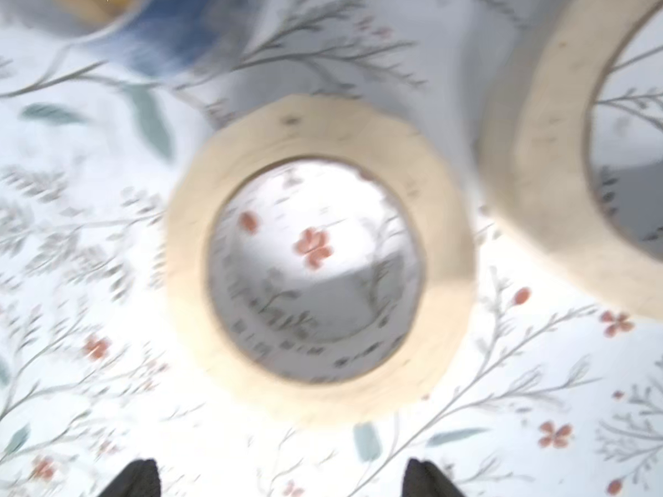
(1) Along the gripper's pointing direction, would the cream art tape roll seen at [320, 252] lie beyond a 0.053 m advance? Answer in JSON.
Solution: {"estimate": true}
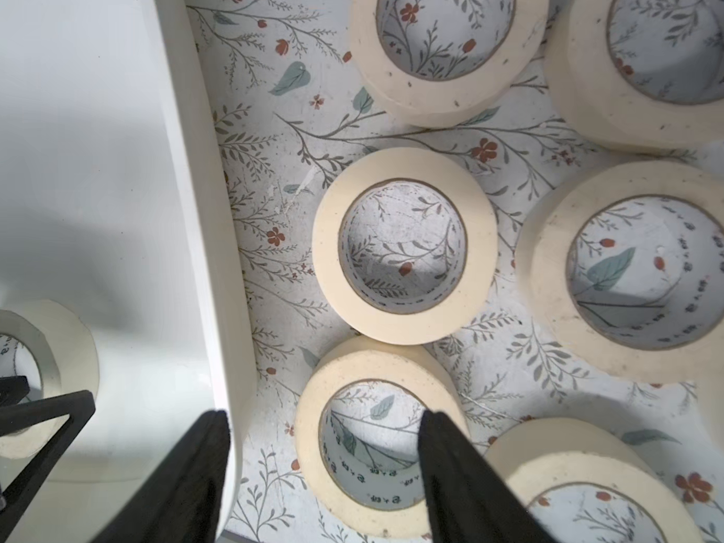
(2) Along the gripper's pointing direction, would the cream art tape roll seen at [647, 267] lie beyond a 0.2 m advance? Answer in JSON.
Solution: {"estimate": false}
